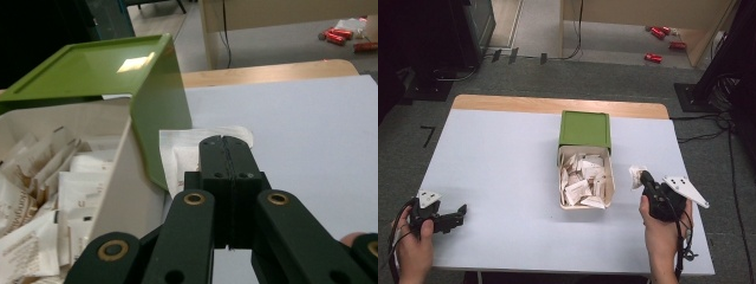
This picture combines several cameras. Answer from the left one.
Operator: whats closer to the camera pixel <248, 110> or pixel <293, 31>
Format: JSON
Robot: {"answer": "pixel <248, 110>"}
Operator: Answer this for the image: pixel <31, 151> closer to the camera than pixel <51, 244>? Format: JSON
Robot: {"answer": false}
Operator: Report the point-to-point distance between pixel <74, 89> and pixel <51, 244>. Report lengths in cm. Format: JSON
Robot: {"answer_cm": 12.1}
Operator: Given pixel <206, 44> and pixel <80, 120>, return the one closer to the camera. Format: JSON
Robot: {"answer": "pixel <80, 120>"}
Operator: Please tell me the depth of pixel <74, 89> as seen from the camera. Report lengths in cm. Format: JSON
Robot: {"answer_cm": 21.8}
